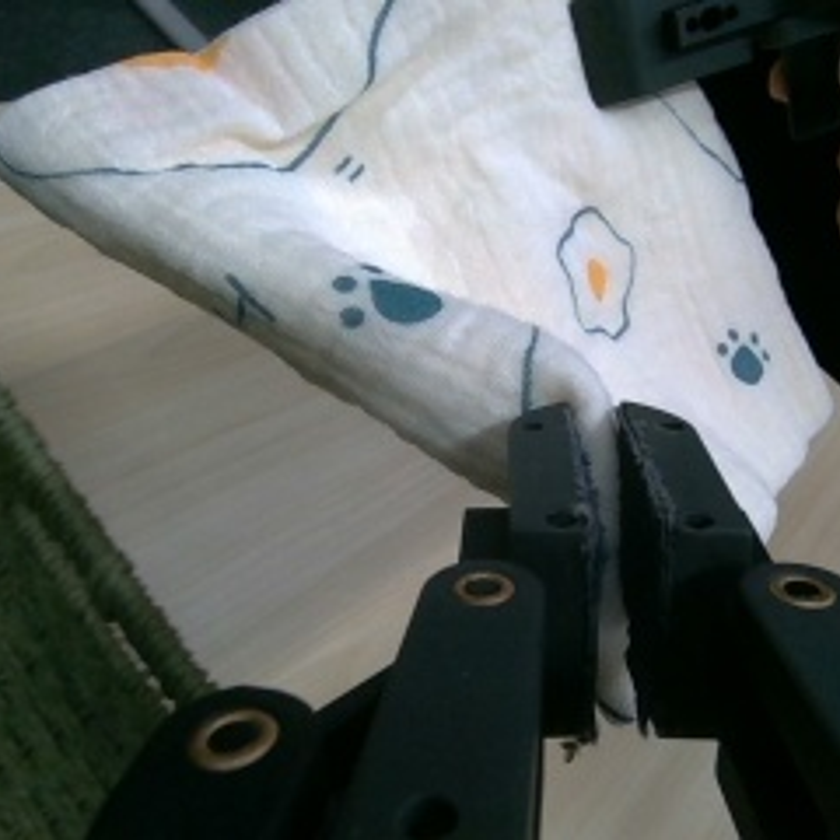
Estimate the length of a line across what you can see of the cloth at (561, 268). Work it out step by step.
Physical size ≈ 16.1 cm
Edges: (207, 46), (818, 429)
Size in pixels = √((818 - 207)² + (429 - 46)²) = 721 px
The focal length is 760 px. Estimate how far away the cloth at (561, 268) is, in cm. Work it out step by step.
Distance = focal length × physical size / size in pixels = 760 × 16.1 / 721 = 17.0 cm
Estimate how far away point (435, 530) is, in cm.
34.7
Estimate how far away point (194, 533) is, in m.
0.30
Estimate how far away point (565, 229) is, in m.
0.17
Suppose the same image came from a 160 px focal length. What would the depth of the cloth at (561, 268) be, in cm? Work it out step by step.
Distance = focal length × physical size / size in pixels = 160 × 16.1 / 721 = 3.6 cm
